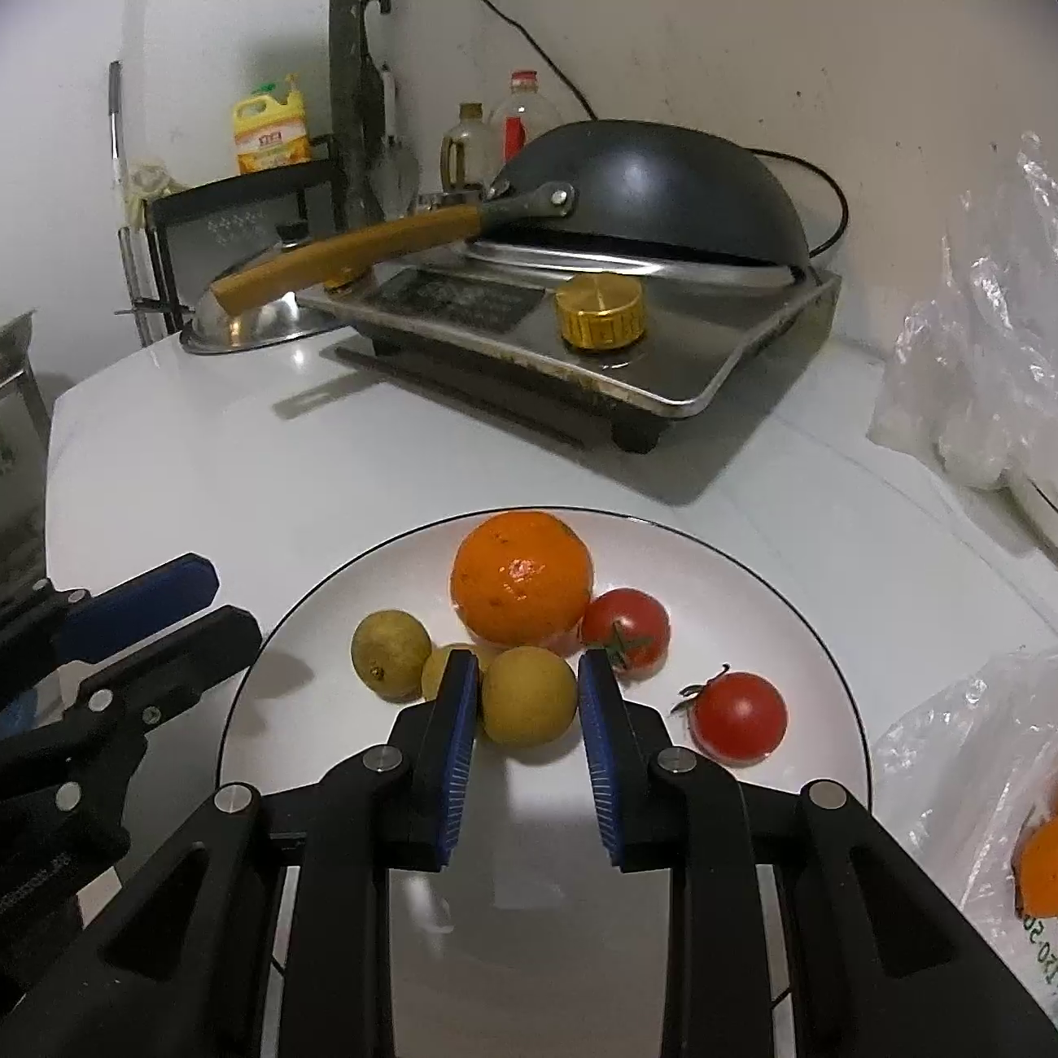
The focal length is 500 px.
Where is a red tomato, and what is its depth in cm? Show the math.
Position in the image: (626, 622)
Edges: (586, 610), (667, 650)
Apparent size = √((667 − 586)² + (650 − 610)²) = 90 px
Actual size ≈ 2.8 cm
Depth = focal length × actual size / apparent size = 500 × 2.8 / 90 = 15.6 cm
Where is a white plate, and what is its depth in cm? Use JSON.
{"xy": [526, 949], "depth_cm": 9.4}
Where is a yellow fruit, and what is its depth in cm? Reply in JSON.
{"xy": [526, 696], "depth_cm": 11.1}
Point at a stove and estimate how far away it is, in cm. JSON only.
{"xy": [463, 317], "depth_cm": 24.7}
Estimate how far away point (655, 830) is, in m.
0.066
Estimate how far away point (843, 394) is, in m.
0.348
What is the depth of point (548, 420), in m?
0.280
